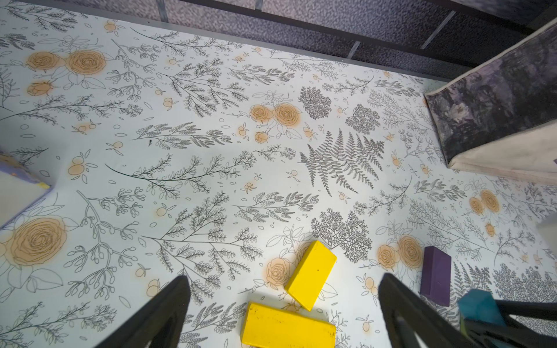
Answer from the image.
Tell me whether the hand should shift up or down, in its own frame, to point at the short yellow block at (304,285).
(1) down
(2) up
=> 1
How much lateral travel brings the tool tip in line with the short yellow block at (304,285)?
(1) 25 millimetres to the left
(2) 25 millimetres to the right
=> 2
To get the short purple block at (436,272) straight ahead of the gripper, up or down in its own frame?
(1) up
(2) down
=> 2
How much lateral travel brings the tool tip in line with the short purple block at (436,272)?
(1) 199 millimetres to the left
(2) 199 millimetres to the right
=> 2
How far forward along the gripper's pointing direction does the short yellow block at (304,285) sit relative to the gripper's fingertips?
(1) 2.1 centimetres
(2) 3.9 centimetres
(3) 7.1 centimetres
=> 3
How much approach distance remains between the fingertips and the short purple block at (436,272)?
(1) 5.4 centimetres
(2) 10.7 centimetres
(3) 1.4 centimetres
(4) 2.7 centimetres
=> 2
